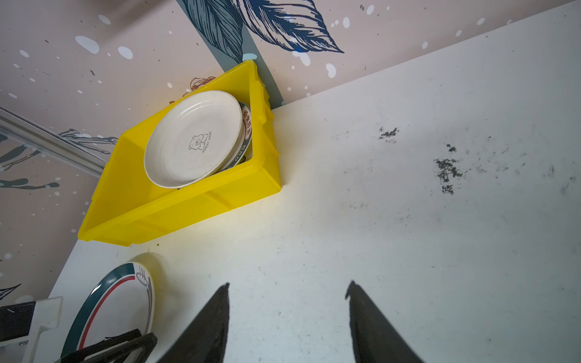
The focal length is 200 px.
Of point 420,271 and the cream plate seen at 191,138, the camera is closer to point 420,271.
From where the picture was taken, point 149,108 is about 48.8 cm away.
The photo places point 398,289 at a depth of 22.1 cm.
